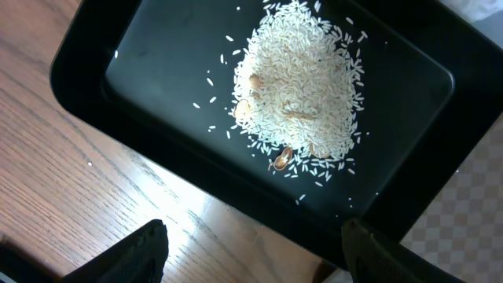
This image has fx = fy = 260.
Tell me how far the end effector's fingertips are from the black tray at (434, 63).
~20.6 cm.
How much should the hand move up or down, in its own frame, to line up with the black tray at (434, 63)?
Up 4.0 cm.
